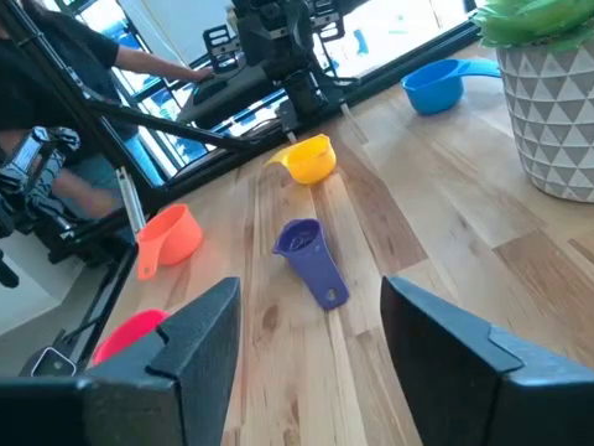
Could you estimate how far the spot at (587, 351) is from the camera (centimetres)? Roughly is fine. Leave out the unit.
23
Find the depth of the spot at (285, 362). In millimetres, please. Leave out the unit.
328
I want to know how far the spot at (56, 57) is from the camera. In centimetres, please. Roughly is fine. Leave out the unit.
65
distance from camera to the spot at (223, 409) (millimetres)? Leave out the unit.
84
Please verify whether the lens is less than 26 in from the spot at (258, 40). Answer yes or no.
yes
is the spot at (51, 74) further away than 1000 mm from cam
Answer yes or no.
no
